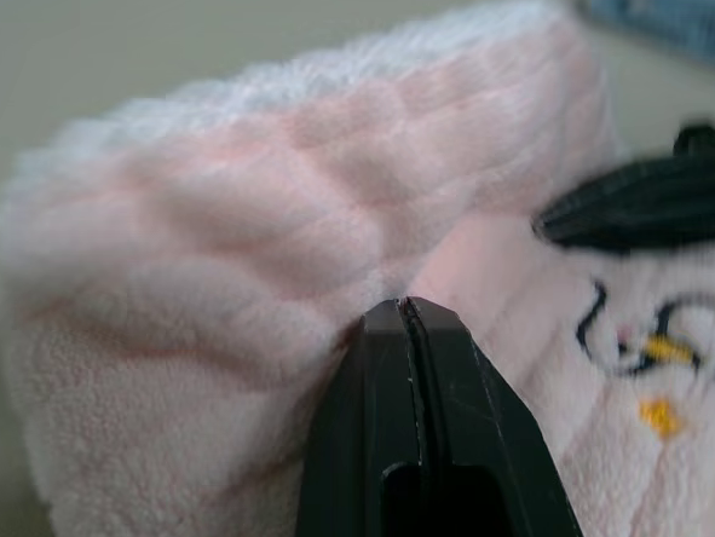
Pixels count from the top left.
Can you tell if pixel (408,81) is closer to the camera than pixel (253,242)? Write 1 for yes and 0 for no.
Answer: 0
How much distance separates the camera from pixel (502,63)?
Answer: about 114 mm
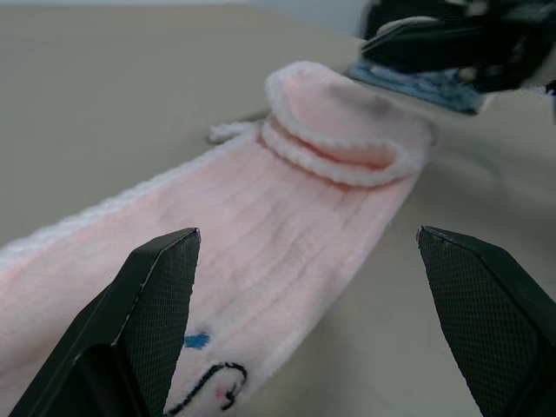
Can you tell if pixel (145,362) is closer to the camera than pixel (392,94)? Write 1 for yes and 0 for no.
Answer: 1
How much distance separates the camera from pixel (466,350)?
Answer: about 77 mm
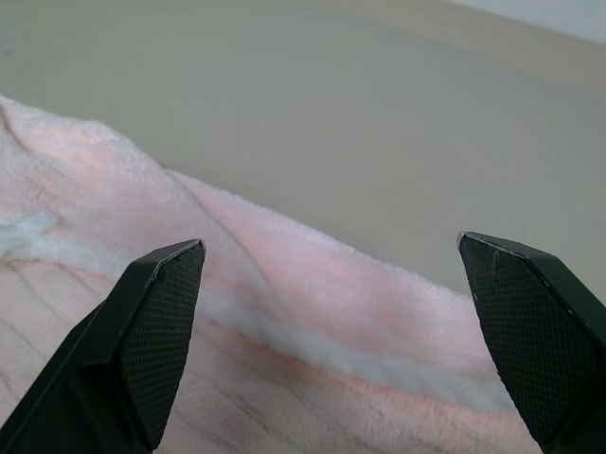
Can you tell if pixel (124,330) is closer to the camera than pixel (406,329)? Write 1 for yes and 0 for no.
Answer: 1
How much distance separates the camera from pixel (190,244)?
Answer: about 98 mm
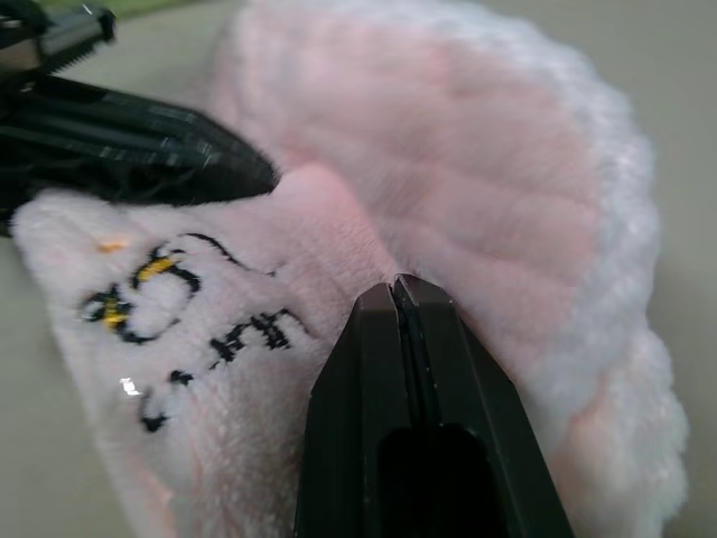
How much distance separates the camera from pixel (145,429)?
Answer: about 69 mm
